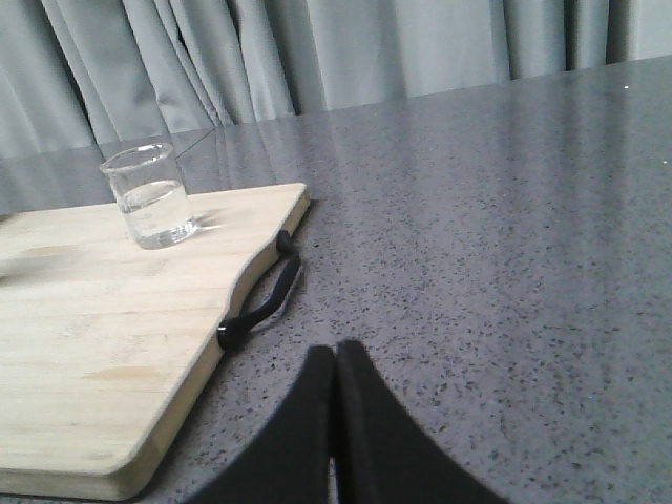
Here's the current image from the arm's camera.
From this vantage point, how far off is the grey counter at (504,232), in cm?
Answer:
It's roughly 31.9 centimetres from the lens.
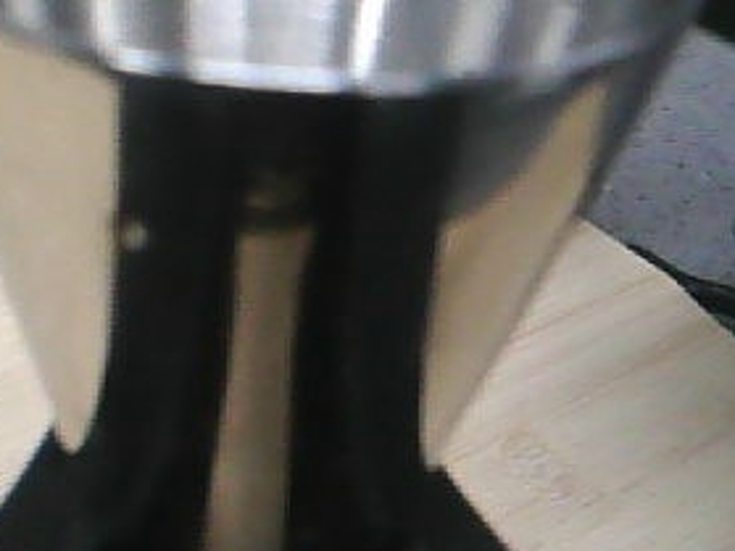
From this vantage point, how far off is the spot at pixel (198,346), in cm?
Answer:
It's roughly 6.7 centimetres from the lens.
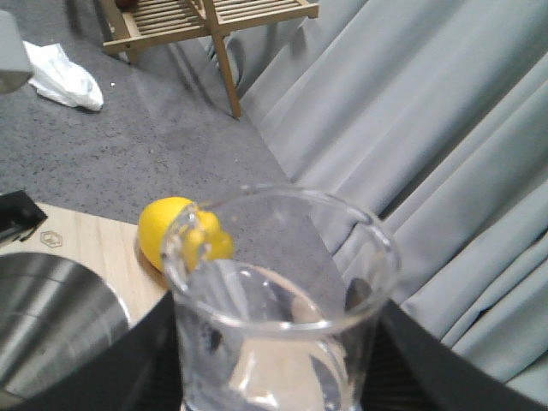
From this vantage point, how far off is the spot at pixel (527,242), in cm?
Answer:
It's roughly 49.7 centimetres from the lens.
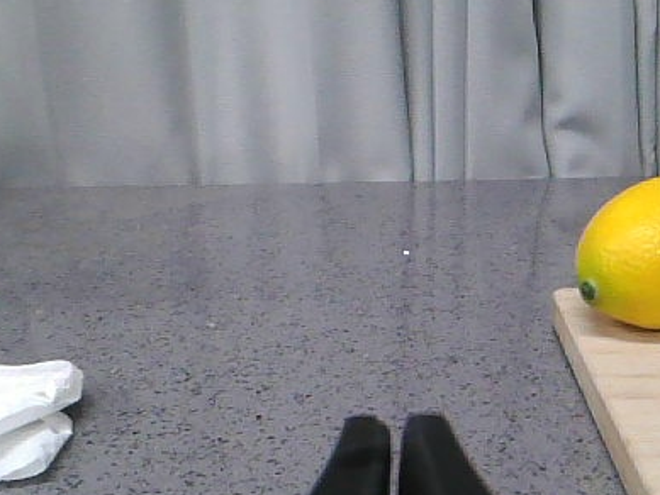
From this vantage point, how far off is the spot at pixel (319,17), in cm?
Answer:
It's roughly 69.8 centimetres from the lens.
